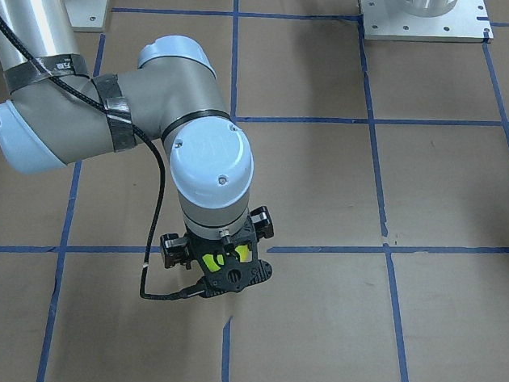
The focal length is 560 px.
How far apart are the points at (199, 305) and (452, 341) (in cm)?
36.4
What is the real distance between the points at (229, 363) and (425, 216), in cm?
37.8
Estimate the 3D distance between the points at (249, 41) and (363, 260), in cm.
46.5
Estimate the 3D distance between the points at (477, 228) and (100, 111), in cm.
61.5
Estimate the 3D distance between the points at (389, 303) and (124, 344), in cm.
38.1
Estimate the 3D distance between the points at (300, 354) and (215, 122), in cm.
40.7
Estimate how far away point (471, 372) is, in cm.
77.9
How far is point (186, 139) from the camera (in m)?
0.518
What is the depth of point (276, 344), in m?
0.786
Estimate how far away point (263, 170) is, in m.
0.925
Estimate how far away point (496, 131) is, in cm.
98.5
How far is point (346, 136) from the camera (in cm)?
96.1
